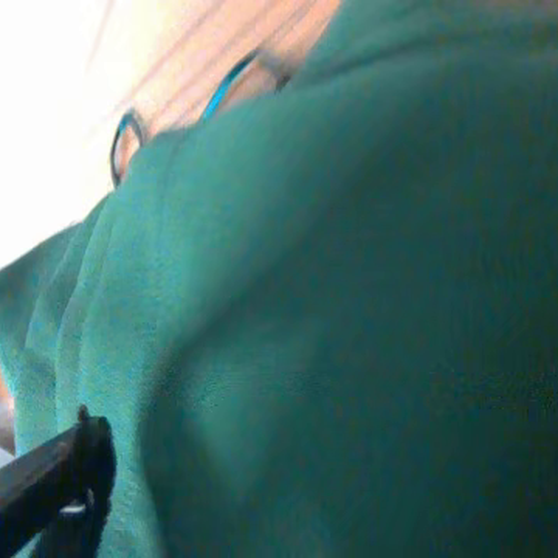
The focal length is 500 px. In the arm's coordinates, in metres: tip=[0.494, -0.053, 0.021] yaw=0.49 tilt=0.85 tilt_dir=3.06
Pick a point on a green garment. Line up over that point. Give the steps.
Green garment: at (341, 310)
Spot straight below the gripper: (324, 461)
Error right in the picture ≈ 0.012 m
Error up in the picture ≈ 0.030 m
Picture right, in the arm's axes = (cos(yaw), sin(yaw)) = (cos(0.49), sin(0.49)) = (0.882, 0.471)
Picture up, in the arm's axes = (-sin(yaw), cos(yaw)) = (-0.471, 0.882)
Move = error right · picture right + error up · picture up = 0.012 · (0.882, 0.471) + 0.030 · (-0.471, 0.882) = (-0.004, 0.032) m
Target = tip + move = (0.494, -0.053) + (-0.004, 0.032) = (0.490, -0.021) m
Distance to move = √((-0.004)² + 0.032²) = 0.032 m
Lined up before the move (within 0.02 m)? 0.032 ≥ 0.02, so no
